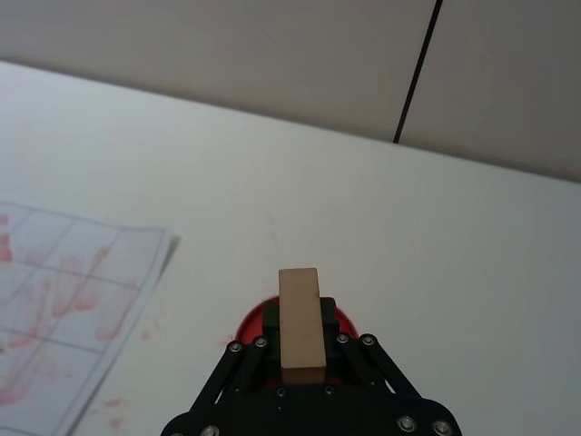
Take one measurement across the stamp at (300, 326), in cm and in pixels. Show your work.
True size ≈ 1.7 cm
Opposite edges: (280, 327), (322, 325)
Size in pixels = √((322 - 280)² + (327 - 325)²) = 42 px
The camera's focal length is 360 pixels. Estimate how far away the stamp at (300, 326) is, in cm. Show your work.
Depth = focal length · true size / size in pixels = 360 · 1.7 / 42 = 14.6 cm
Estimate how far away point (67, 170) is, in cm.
27.6
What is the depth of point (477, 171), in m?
0.321
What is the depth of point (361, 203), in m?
0.284
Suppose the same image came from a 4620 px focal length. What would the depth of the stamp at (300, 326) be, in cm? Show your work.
Depth = focal length · true size / size in pixels = 4620 · 1.7 / 42 = 187.0 cm
